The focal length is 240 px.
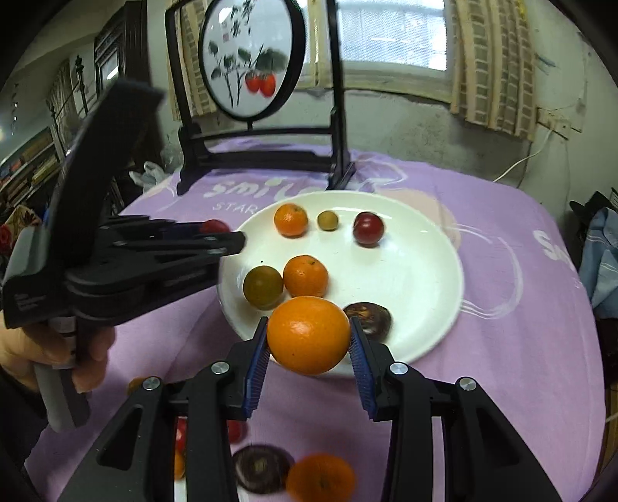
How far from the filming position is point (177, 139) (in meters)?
1.203

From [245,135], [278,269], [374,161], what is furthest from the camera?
[374,161]

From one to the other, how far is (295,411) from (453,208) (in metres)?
0.344

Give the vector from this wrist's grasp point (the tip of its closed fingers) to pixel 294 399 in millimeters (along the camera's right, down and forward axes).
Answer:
(-14, 73, 40)

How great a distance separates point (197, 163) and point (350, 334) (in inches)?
21.04

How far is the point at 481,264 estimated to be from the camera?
9.32 inches

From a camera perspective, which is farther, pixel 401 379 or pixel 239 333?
pixel 239 333

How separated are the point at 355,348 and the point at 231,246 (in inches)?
4.59

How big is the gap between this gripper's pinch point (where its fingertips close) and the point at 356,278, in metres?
0.132

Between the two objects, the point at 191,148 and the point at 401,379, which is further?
the point at 191,148

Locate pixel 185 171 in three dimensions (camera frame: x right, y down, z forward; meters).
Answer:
(-0.281, -0.208, 0.454)

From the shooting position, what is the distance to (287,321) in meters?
0.100

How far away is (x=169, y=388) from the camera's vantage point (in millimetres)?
66

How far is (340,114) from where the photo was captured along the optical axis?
30.6 centimetres

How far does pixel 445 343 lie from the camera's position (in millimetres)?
185

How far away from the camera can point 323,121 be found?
898mm

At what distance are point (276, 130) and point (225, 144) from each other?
1.039 ft

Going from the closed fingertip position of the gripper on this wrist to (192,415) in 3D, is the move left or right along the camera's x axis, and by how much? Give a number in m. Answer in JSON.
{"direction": "left", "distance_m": 0.034}

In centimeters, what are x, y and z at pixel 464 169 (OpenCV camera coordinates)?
(65.0, -39.7, 79.2)

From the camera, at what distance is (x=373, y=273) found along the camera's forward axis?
0.253 meters

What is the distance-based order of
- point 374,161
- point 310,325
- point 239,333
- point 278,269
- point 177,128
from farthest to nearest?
1. point 177,128
2. point 374,161
3. point 278,269
4. point 239,333
5. point 310,325

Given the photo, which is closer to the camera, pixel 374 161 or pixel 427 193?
pixel 427 193

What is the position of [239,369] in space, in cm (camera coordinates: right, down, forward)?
(-2.6, 3.8, 7.7)

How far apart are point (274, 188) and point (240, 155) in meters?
0.122

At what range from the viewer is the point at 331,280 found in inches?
9.90

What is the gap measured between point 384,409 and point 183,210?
441 millimetres

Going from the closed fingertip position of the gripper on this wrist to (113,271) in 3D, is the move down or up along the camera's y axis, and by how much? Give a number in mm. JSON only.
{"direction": "up", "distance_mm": 33}
